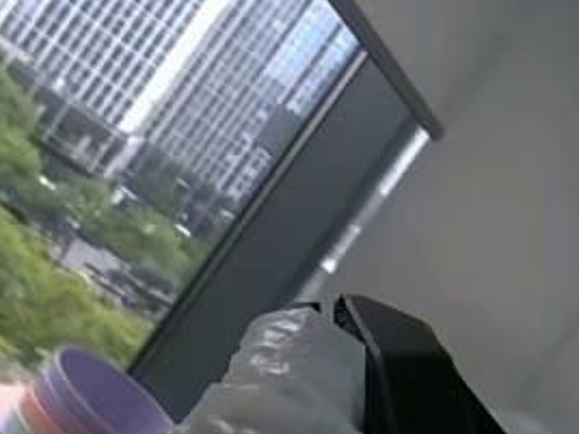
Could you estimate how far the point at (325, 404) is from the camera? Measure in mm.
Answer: From the viewpoint of this photo, the point at (325, 404) is 77 mm away.
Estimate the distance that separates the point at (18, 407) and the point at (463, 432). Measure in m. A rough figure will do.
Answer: Measured point to point, the point at (18, 407) and the point at (463, 432) are 0.55 m apart.
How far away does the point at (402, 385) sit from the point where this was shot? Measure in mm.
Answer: From the viewpoint of this photo, the point at (402, 385) is 79 mm away.
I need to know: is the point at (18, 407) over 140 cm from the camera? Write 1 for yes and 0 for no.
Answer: 0
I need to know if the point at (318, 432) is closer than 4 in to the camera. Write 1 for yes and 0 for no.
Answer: 1
